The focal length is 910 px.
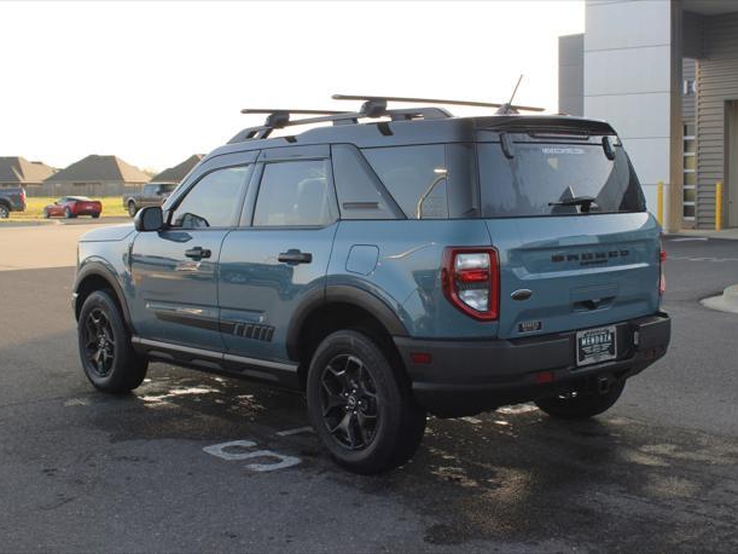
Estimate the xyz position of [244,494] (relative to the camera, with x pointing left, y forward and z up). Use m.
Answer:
(0.66, 4.82, -1.15)

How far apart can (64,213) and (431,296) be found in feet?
162

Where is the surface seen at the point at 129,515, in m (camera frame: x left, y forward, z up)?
(1.19, 4.52, -1.19)

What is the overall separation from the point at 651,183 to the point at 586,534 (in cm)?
2212

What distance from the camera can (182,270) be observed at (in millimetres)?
6279

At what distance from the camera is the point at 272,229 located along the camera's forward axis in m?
5.67

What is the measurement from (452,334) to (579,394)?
68.4 inches

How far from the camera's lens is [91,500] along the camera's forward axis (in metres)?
4.77

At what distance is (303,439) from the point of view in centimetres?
585

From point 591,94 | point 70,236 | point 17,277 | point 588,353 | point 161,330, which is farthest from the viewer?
point 70,236

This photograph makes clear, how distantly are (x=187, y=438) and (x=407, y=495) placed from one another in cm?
180

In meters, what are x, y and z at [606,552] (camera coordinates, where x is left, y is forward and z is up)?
(-1.04, 3.96, -1.20)

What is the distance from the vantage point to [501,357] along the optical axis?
453cm

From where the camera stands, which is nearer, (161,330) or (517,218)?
(517,218)

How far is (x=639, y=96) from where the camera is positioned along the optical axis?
24759mm

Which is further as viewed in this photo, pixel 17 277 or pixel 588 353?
pixel 17 277

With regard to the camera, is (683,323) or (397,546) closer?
(397,546)

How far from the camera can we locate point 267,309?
557cm

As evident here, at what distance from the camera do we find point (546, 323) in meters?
4.74

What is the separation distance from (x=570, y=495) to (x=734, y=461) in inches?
47.2

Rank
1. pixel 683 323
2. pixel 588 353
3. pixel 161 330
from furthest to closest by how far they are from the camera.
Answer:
pixel 683 323, pixel 161 330, pixel 588 353

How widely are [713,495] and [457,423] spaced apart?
1.92m

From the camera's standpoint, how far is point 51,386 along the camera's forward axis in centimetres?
753
